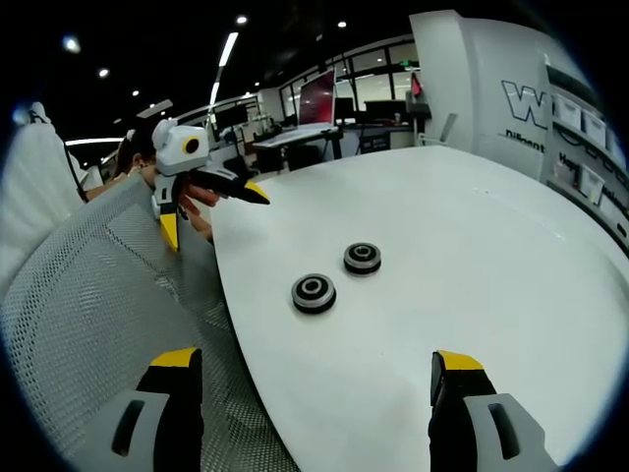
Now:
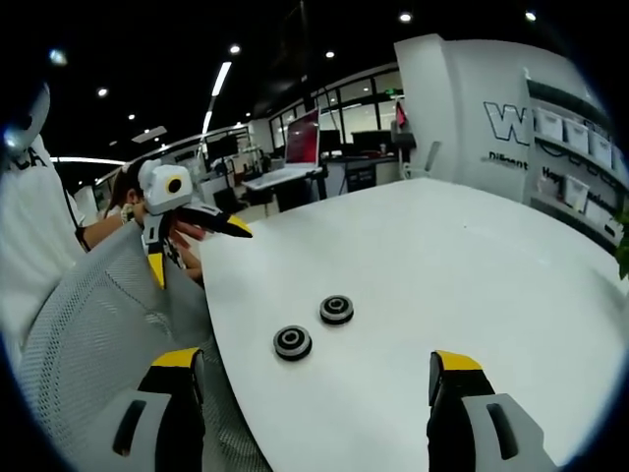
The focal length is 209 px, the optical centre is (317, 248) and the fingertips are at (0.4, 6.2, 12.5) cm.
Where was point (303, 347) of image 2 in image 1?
[326, 298]
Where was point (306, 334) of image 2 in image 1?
[329, 283]
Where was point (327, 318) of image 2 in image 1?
[353, 266]
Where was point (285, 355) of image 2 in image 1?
[305, 307]
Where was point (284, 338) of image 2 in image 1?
[304, 287]
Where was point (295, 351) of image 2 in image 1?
[316, 302]
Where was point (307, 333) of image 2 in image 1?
[330, 282]
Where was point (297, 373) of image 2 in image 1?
[318, 327]
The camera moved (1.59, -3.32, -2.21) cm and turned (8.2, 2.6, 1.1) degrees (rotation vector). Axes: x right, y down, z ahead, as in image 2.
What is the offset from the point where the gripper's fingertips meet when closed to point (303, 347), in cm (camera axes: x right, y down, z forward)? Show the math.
In image 1: (326, 298)
Lens distortion: too large to triangulate
Estimated depth: about 20.8 cm
Right of the camera: about -1.5 cm
Down from the camera: about 10.7 cm
From the fingertips = (right, down, depth) - fingertips = (-1.5, 10.7, 20.8) - (0.4, 6.2, 12.5) = (-1.9, 4.5, 8.3) cm
Between the fingers? no
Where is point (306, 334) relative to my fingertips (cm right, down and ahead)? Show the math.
In image 1: (329, 283)
Lens distortion: too large to triangulate
Estimated depth: about 22.1 cm
Right of the camera: about -1.3 cm
Down from the camera: about 9.7 cm
From the fingertips = (right, down, depth) - fingertips = (-1.3, 9.7, 22.1) - (0.4, 6.2, 12.5) = (-1.7, 3.5, 9.6) cm
Between the fingers? no
